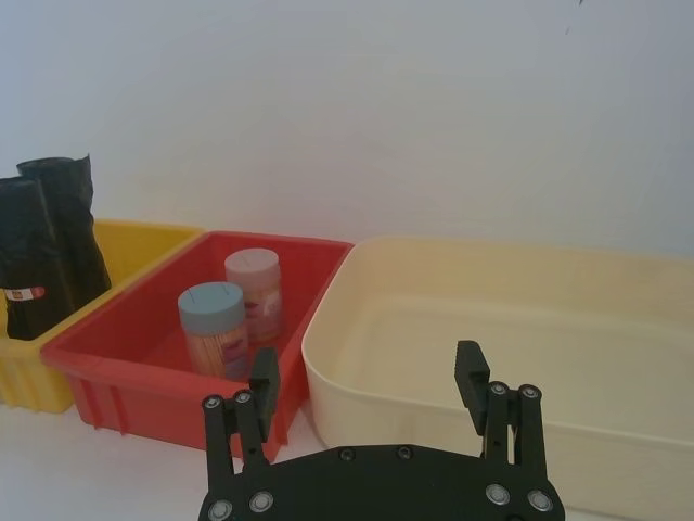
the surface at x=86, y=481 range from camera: 29.0 centimeters.
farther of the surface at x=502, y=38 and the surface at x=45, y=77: The surface at x=45, y=77.
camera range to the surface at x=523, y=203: 47.5 centimeters.
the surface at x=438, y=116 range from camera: 44.7 centimeters.
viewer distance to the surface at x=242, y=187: 55.2 centimeters.
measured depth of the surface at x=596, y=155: 43.7 centimeters.
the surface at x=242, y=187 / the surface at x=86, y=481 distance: 36.3 centimeters.
